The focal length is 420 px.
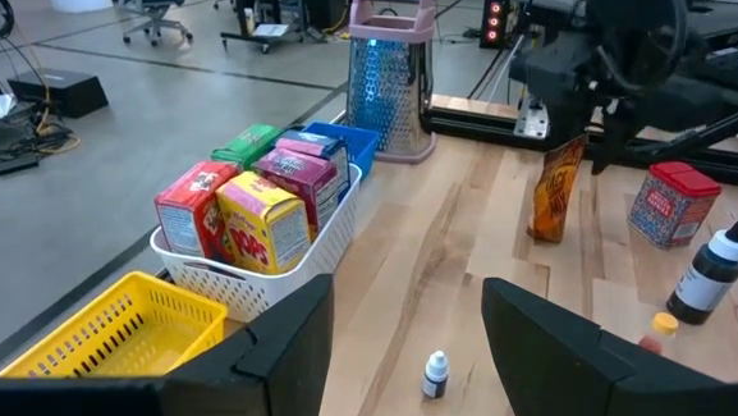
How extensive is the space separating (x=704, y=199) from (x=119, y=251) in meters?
1.939

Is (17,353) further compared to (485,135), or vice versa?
(17,353)

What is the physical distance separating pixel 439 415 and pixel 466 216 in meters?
0.271

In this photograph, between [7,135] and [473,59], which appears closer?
[7,135]

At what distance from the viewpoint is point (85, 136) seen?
8.589 ft

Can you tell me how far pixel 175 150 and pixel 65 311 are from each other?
1.213 meters

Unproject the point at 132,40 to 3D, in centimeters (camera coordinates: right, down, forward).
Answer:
(-243.3, -172.2, 429.6)

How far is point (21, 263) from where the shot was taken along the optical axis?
1.701 metres

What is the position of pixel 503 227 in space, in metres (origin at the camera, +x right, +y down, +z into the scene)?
(0.168, 0.024, 0.518)

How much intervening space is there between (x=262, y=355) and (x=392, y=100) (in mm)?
587

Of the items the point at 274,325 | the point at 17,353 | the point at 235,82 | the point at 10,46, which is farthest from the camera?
the point at 10,46

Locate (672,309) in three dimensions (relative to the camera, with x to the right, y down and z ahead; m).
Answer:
(0.301, 0.100, 0.403)

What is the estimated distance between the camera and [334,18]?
14.485 feet

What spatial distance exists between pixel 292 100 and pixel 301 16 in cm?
173.5

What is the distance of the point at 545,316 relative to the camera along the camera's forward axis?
0.080 metres

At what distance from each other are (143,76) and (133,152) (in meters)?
1.374

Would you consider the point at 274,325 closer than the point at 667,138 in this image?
Yes

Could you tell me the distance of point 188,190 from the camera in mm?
352

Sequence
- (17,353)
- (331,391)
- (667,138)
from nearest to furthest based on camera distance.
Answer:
(331,391), (667,138), (17,353)

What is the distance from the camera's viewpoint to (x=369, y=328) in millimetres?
393

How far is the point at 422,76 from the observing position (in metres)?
0.620

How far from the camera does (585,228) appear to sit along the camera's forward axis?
515mm

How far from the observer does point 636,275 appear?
44.7 centimetres
